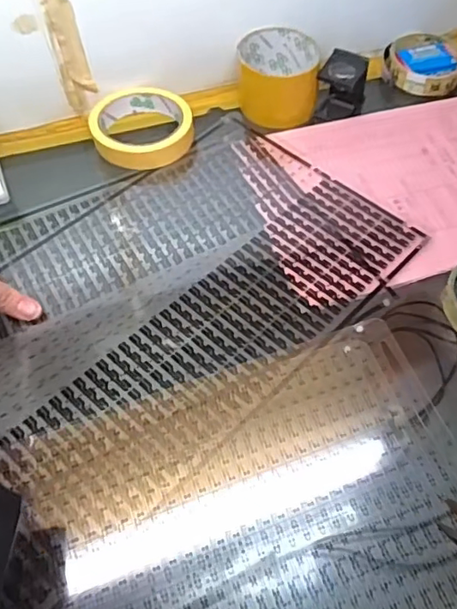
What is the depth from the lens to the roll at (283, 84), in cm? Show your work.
Opposite edges: (278, 26), (278, 130)
True size parallel to the image plane ≈ 10.3 cm
Size in pixels = 130 - 26 = 104 px
Focal length ≈ 530 px
Depth = focal length · true size / size in pixels = 530 · 10.3 / 104 = 52.5 cm
